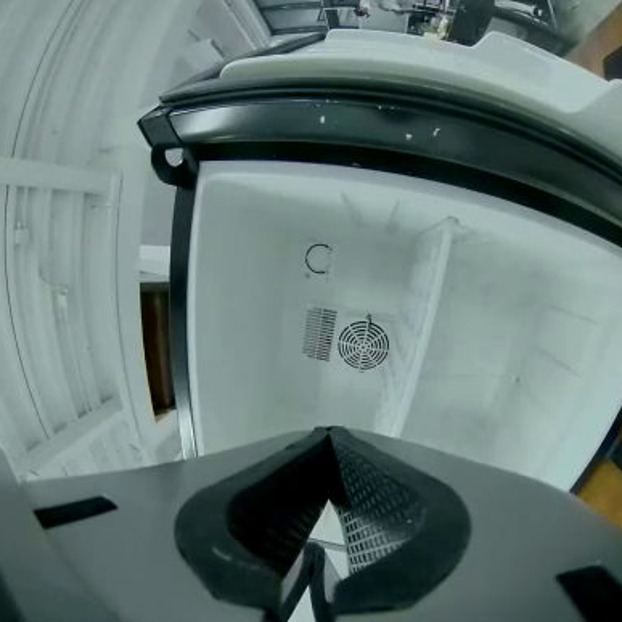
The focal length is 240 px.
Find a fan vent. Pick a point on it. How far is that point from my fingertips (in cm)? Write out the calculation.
Where the fingertips would meet: pixel (312, 420), depth ≈ 10.7 cm
Fan vent: pixel (362, 341), depth ≈ 36.8 cm
Forward = object depth - fingertip depth = 36.8 - 10.7 = 26.1 cm
Right of the fingertips ≈ 6.1 cm
Down from the fingertips ≈ 0.0 cm
Straight-line distance = √(forward² + right² + down²) = √(26.1² + 6.1² + 0.0²) = 26.8 cm
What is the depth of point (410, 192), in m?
0.14
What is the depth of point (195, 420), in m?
0.21
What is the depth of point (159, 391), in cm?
187.0
